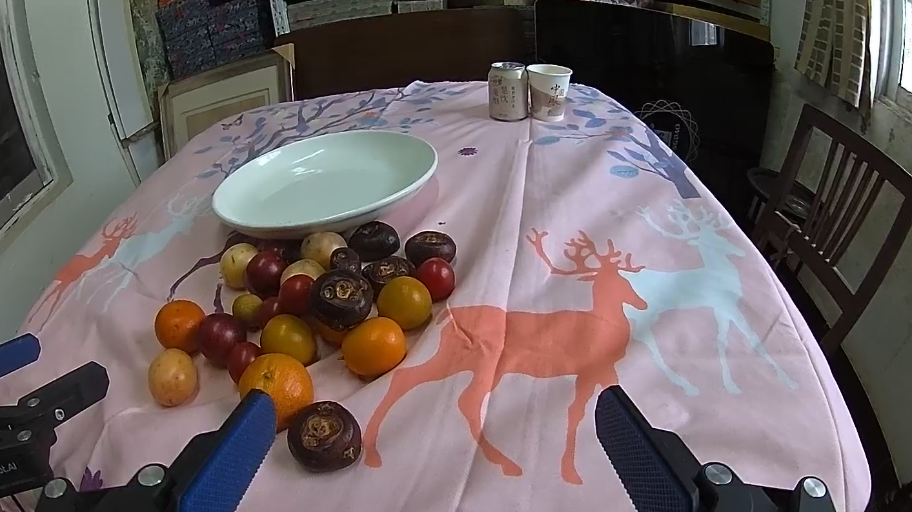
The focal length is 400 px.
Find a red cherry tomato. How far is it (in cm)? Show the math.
Location: (434, 272)
Edge pixels: (425, 261), (449, 293)
Size in the image = √((449 − 425)² + (293 − 261)²) = 40 px
True size ≈ 3.0 cm
Distance from the camera = focal length × true size / size in the image = 400 × 3.0 / 40 = 30.0 cm
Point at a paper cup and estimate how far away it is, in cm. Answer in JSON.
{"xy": [548, 80], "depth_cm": 53.4}
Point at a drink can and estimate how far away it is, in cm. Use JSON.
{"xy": [508, 82], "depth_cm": 55.3}
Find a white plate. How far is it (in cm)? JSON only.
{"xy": [330, 182], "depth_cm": 45.5}
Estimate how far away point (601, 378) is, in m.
0.230
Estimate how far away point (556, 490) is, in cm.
17.6
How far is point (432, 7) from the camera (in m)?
1.160
